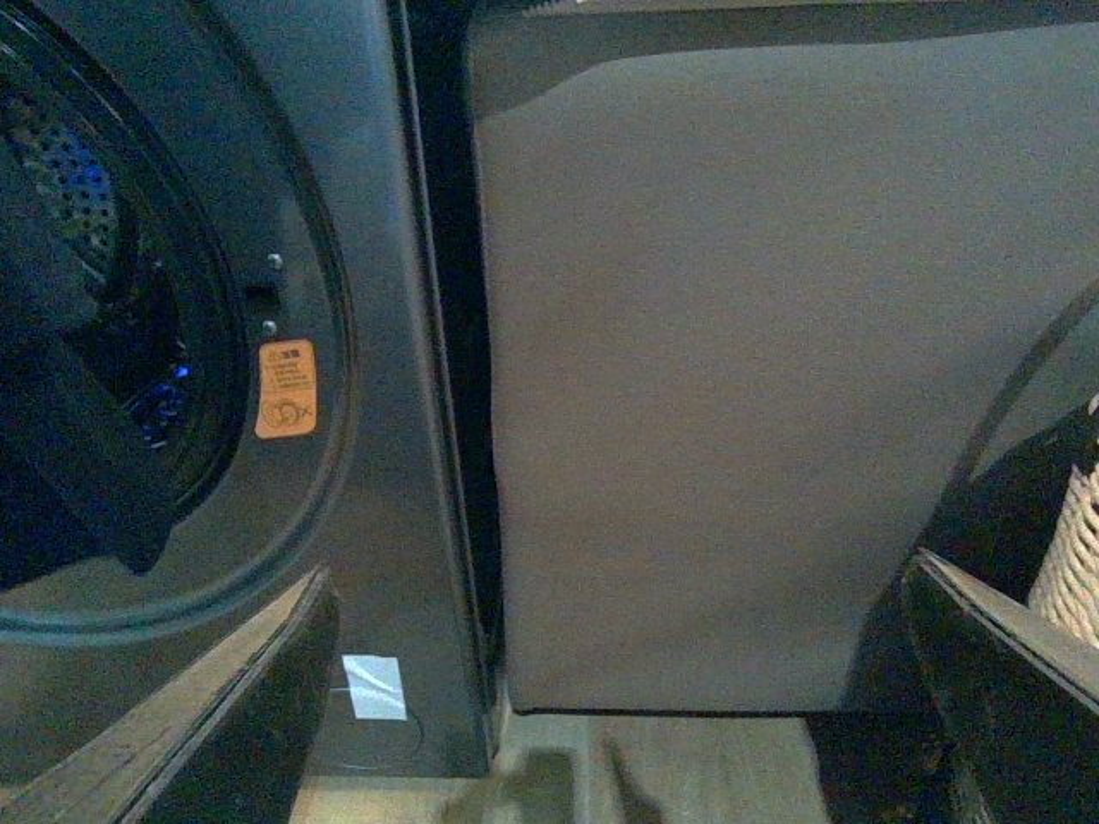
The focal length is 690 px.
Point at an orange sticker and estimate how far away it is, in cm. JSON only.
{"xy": [285, 390], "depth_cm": 40.5}
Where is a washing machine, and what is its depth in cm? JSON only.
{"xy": [371, 344], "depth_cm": 38.6}
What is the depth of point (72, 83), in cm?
31.9
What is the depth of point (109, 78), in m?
0.317
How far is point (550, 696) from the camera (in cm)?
58.3
